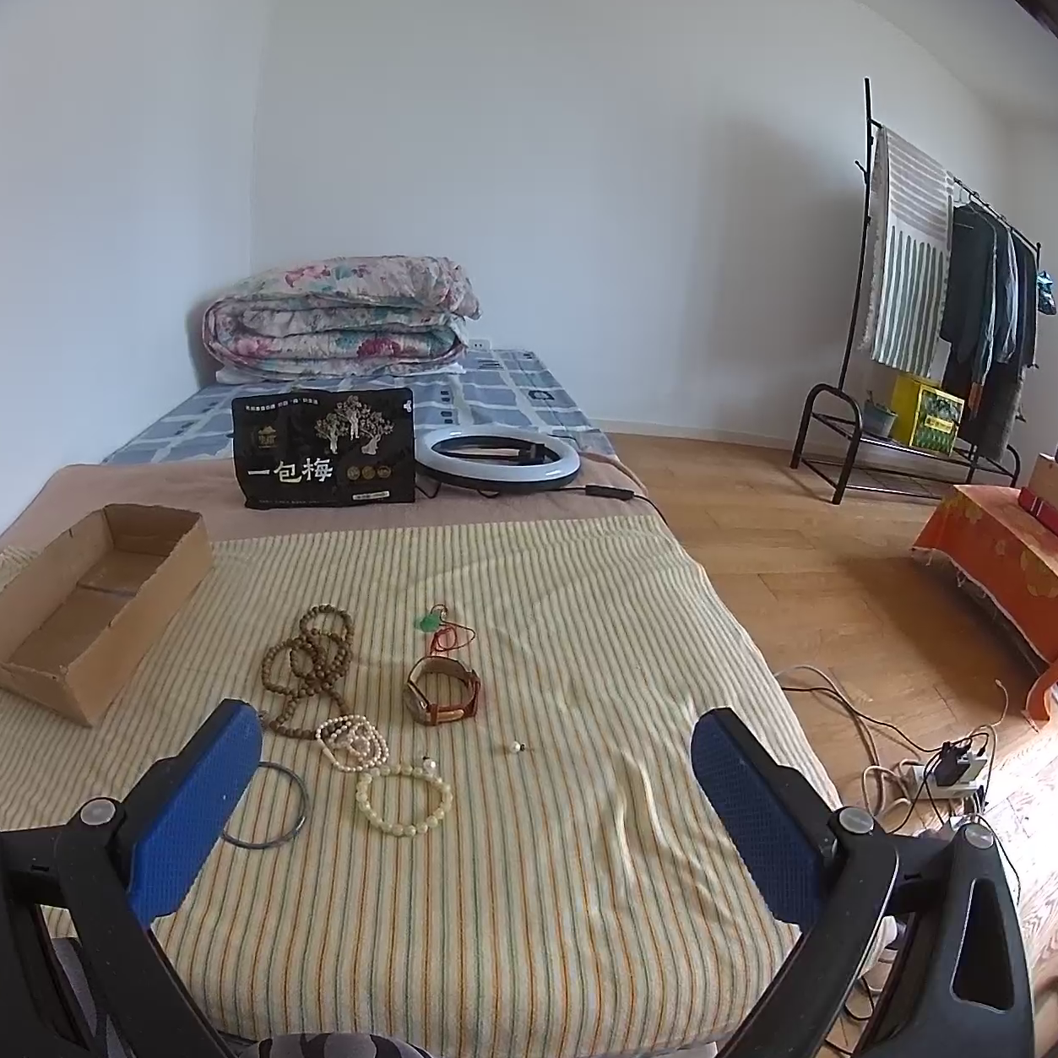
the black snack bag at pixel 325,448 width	15.0 centimetres.
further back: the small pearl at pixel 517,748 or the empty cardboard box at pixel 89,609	The empty cardboard box.
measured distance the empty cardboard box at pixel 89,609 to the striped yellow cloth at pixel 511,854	47.4 centimetres.
